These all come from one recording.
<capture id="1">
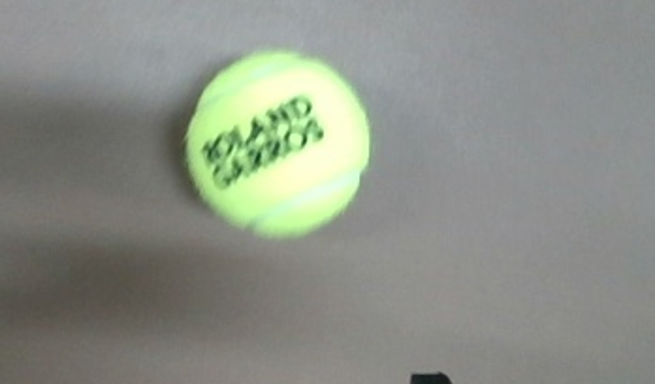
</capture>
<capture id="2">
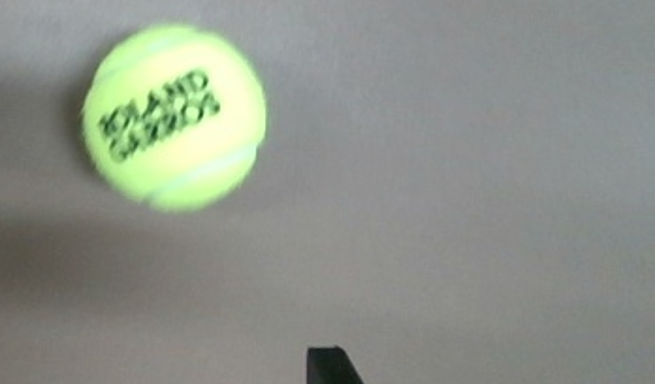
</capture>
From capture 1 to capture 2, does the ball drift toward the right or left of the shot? left
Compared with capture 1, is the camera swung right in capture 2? yes
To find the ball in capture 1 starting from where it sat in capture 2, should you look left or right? right
